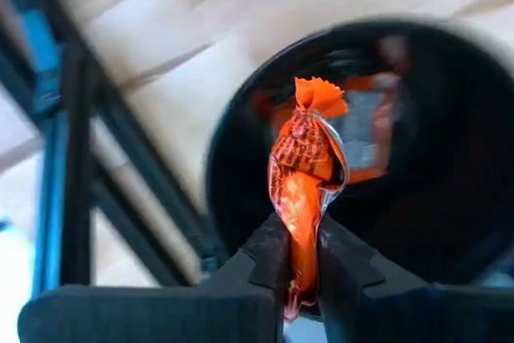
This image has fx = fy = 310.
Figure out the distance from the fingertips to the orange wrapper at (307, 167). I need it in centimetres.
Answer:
approx. 2.7 cm
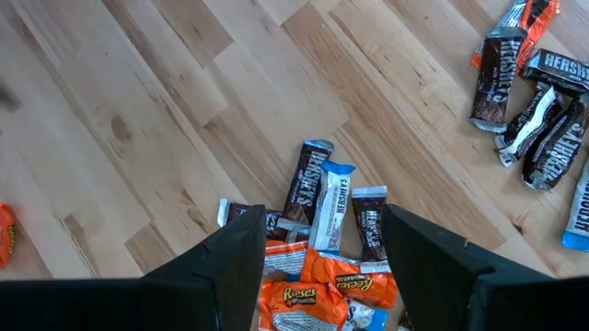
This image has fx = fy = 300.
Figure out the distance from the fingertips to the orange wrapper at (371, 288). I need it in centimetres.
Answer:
approx. 17.9 cm
